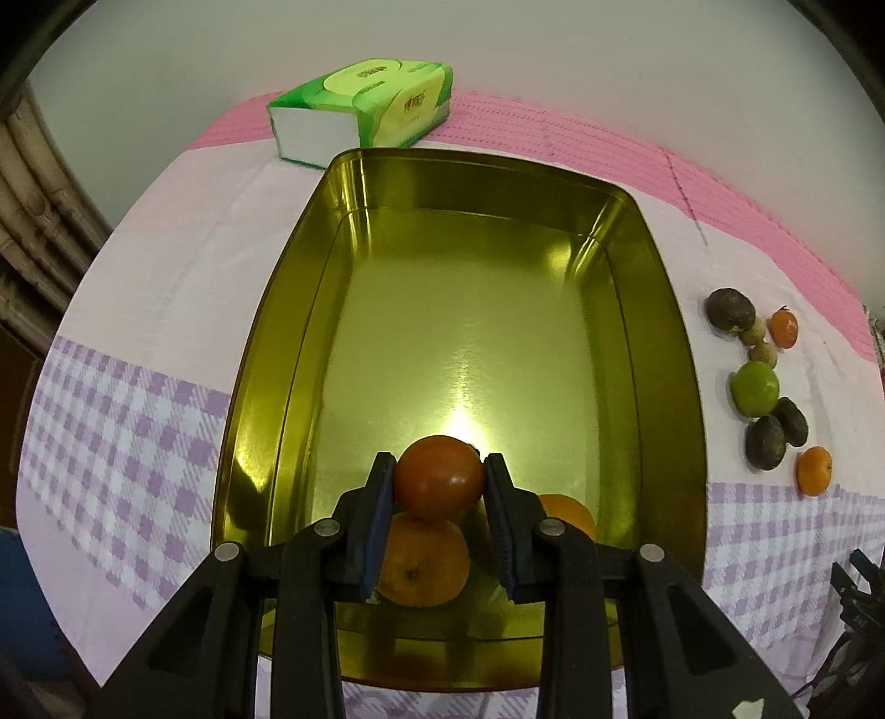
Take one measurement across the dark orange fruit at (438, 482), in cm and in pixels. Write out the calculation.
Actual span ~ 2.8 cm
Edges: (435, 519), (443, 436)
Span in the image = sqrt((443 - 435)**2 + (519 - 436)**2) = 83 px
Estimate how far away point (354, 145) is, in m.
0.191
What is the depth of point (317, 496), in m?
0.136
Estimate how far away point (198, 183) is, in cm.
22.0
